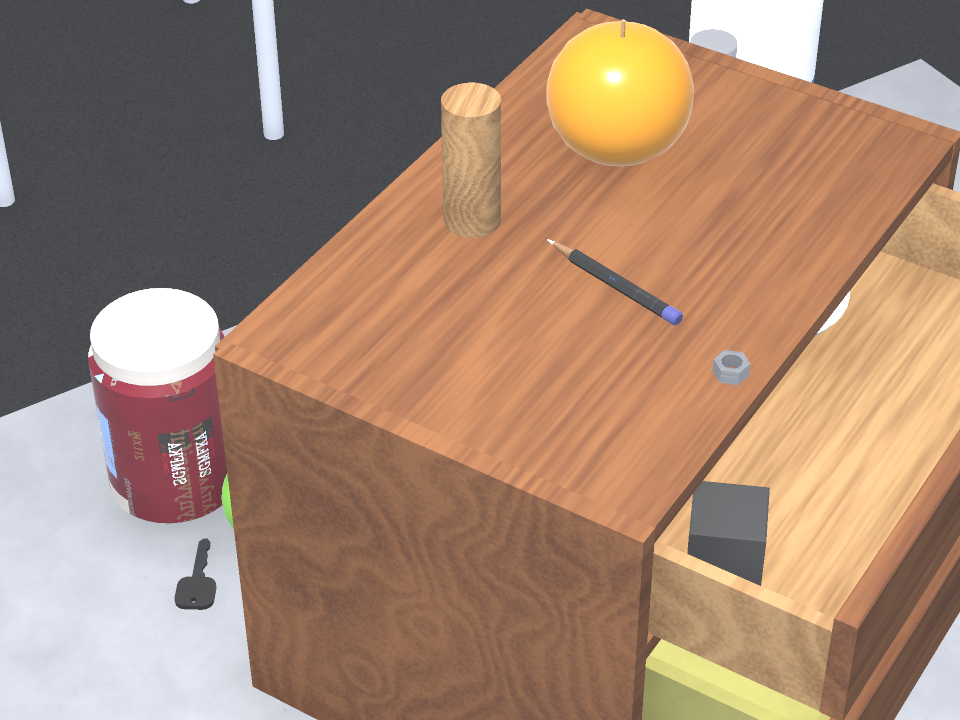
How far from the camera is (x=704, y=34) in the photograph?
137.2 cm

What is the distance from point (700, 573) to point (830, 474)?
0.16 meters

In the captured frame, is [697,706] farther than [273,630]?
No

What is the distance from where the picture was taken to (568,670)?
3.559 ft

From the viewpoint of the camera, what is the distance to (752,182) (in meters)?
1.20

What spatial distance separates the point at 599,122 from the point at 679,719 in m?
0.32

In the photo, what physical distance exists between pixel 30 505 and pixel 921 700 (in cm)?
57.5

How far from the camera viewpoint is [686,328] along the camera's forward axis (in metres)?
1.11

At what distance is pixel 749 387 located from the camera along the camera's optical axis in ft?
3.52

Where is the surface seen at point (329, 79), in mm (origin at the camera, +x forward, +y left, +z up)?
(3062, 216, 402)

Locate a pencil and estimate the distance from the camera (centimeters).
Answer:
[620,284], 112.4 centimeters

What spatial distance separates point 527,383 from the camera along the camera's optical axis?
107.7 cm

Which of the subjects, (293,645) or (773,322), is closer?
(773,322)

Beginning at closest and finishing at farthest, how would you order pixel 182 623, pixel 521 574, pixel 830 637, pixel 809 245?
pixel 830 637 < pixel 521 574 < pixel 809 245 < pixel 182 623

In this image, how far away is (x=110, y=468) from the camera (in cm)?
135.6

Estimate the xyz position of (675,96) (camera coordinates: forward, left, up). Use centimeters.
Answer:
(117.0, -10.7, 14.4)

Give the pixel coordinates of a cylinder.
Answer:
[471, 159]

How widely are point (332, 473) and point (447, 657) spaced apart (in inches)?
4.84

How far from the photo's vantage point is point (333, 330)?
3.634 ft
